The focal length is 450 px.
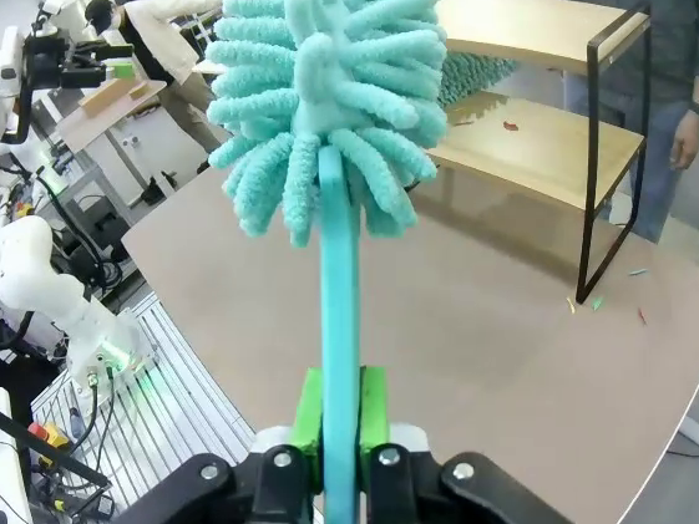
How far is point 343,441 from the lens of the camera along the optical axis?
0.114m

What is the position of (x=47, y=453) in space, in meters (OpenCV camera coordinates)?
(-0.457, 0.289, 0.531)

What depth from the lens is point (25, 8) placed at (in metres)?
3.863

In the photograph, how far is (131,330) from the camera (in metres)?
0.989

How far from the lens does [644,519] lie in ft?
2.941

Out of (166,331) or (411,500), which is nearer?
(411,500)

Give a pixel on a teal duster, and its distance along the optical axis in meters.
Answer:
(325, 92), 0.113 meters

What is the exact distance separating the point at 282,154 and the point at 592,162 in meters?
0.393

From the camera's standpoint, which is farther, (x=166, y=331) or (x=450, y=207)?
(x=166, y=331)

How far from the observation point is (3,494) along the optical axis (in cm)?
65.9

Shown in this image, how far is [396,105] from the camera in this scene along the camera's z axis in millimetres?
111

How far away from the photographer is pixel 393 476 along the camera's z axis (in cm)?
9.7

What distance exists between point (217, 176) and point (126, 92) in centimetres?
172.0

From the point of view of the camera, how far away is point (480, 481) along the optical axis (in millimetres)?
91

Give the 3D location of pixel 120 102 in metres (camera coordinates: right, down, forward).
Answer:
(-1.310, -0.930, 2.253)

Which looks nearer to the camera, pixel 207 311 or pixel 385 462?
pixel 385 462

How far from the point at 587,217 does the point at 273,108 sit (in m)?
0.438

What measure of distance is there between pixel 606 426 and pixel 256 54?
0.522m
